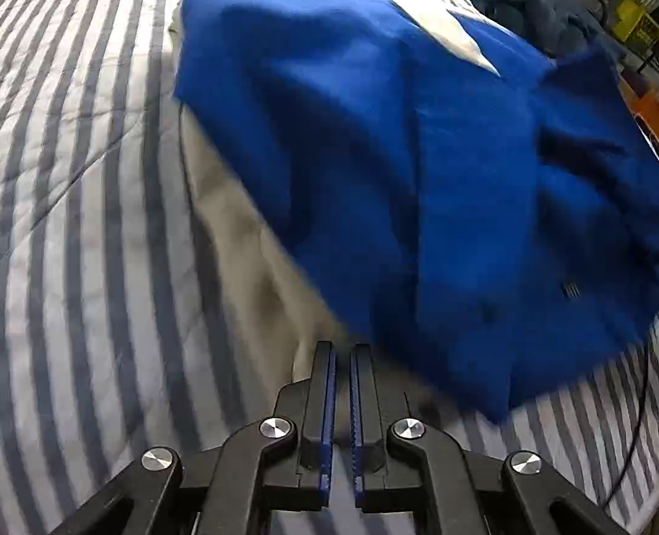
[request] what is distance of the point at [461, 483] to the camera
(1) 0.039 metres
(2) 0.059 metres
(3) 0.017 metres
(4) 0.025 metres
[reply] 2
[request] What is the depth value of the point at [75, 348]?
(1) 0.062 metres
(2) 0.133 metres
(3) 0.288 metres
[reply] 2
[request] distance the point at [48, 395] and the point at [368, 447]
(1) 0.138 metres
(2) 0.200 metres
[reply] 1
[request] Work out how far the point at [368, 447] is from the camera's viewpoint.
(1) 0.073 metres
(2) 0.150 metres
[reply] 1
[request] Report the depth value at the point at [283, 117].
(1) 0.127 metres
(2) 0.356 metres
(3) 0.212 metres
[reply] 1
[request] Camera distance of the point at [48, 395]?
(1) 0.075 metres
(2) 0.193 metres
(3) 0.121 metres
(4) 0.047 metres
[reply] 3
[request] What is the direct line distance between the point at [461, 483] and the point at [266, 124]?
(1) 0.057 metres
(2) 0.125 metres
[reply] 2
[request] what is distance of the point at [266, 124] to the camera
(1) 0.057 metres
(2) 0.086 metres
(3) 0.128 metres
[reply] 3
